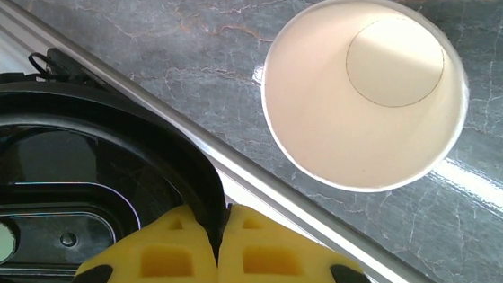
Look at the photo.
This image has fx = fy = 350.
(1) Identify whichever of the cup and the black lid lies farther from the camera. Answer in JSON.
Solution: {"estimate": "cup"}
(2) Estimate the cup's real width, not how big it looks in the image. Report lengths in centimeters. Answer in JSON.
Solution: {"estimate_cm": 8.5}
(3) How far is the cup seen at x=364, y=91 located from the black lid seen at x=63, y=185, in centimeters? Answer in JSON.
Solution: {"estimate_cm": 21.4}
